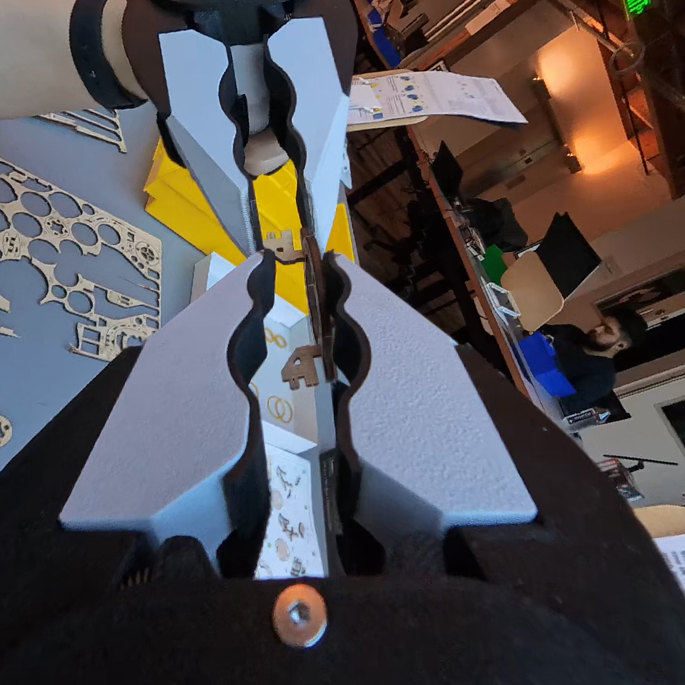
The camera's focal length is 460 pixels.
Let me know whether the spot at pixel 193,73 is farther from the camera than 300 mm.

no

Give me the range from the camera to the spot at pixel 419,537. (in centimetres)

6.6 cm

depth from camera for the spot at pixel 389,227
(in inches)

151.8 in

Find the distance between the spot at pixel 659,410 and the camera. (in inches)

159.5 in

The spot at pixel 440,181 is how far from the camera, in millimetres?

2625 mm

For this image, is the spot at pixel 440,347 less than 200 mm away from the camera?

yes

